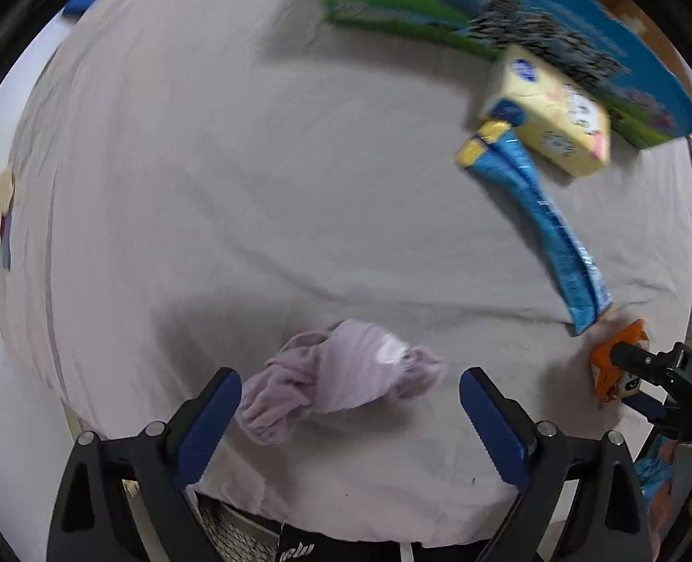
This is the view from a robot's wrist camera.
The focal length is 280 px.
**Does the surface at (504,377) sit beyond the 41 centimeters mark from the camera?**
no

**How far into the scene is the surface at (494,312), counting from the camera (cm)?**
18.9

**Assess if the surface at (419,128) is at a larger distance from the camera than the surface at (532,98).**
yes

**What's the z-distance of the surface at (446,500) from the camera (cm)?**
20.2

